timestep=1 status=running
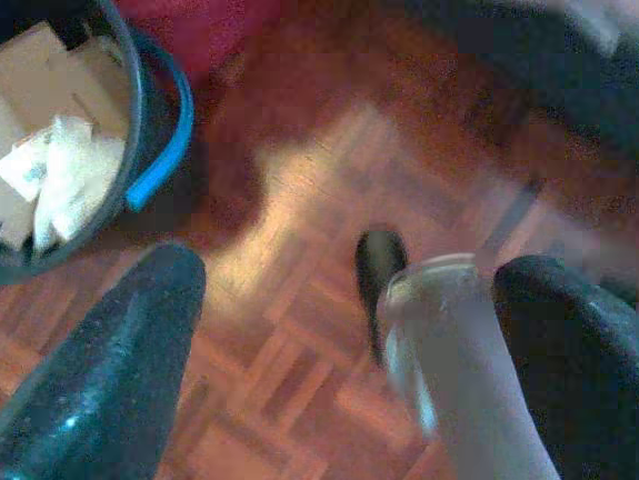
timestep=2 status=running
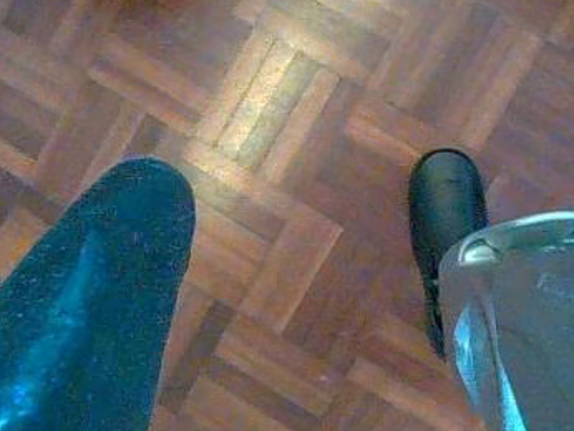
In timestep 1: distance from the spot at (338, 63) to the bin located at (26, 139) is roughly 39.9 centimeters
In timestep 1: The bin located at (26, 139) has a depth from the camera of 43.2 centimeters.
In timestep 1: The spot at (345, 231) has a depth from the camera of 62.8 centimeters.
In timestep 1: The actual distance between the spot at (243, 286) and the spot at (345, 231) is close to 16.3 centimeters.
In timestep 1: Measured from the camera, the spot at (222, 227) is 63.6 centimeters away.
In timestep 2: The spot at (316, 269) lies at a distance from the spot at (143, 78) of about 25.7 centimeters.
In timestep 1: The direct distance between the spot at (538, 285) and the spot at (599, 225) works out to 63.3 centimeters.
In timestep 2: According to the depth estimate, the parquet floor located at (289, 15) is 64.0 centimeters from the camera.
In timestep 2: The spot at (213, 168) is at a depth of 67.1 centimeters.
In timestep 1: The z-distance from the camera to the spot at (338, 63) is 62.9 centimeters.
